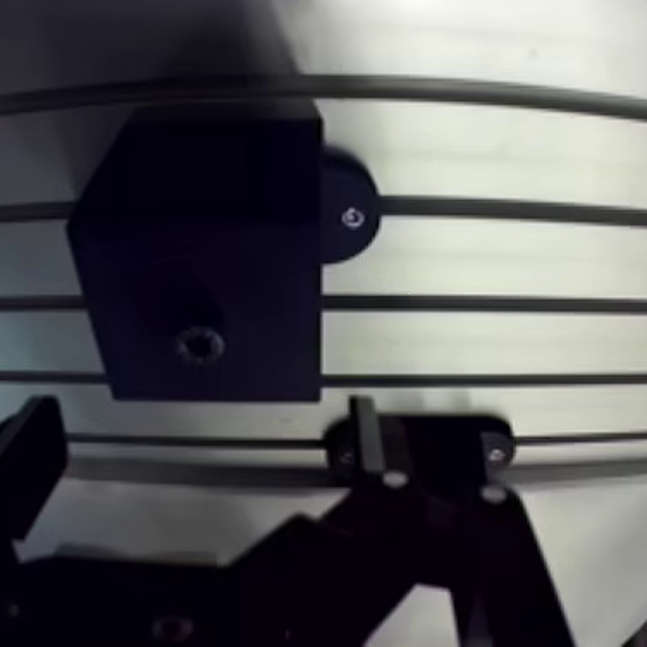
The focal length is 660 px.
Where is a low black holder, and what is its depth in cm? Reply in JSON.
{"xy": [224, 205], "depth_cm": 18.5}
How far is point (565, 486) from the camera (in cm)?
37.1
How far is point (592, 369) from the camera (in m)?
0.318
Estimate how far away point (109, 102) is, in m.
0.223
